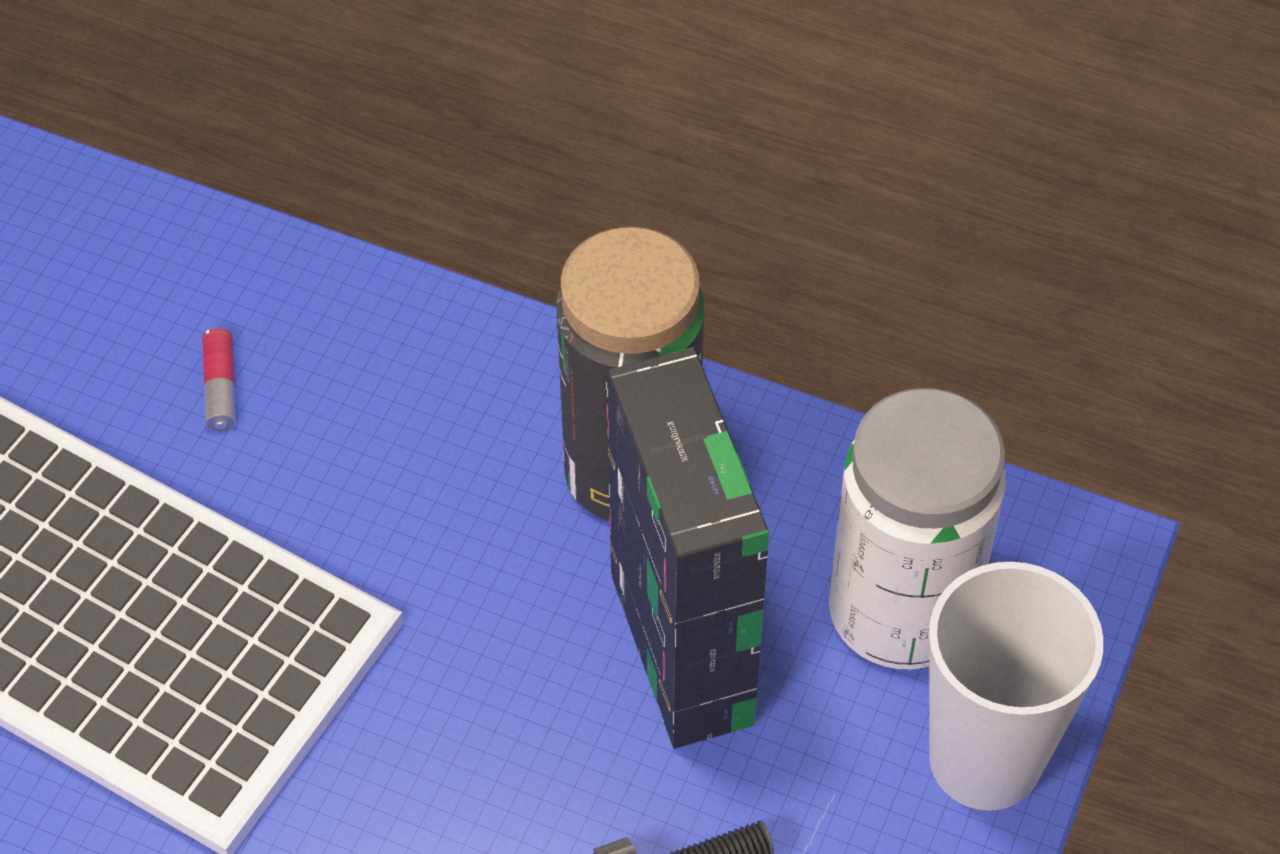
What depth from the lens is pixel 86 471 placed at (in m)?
1.139

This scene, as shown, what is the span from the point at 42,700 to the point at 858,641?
0.349 meters

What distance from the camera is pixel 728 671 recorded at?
1.034 m

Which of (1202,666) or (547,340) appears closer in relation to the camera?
(547,340)

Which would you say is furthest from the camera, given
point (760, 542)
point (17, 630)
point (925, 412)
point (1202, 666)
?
point (1202, 666)

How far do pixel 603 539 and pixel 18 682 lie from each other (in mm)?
262

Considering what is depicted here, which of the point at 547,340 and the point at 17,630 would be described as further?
the point at 547,340

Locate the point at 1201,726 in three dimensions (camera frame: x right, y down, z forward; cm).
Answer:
(40.8, 21.7, 183.5)

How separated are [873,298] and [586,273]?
1.038m

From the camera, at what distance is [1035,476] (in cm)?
115.4

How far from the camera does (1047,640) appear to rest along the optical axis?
3.373ft

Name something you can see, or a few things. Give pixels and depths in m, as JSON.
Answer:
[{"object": "battery", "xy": [218, 380], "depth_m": 1.167}, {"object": "box", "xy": [685, 545], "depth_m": 0.946}]

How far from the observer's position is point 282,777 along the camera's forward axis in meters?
1.062

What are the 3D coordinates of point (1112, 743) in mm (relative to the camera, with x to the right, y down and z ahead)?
(342, 229, 1828)

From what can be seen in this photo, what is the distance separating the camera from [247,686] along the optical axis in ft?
3.542

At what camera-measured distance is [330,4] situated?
2.229m

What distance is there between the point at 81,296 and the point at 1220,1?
4.327 ft

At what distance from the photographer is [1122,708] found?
184.3cm
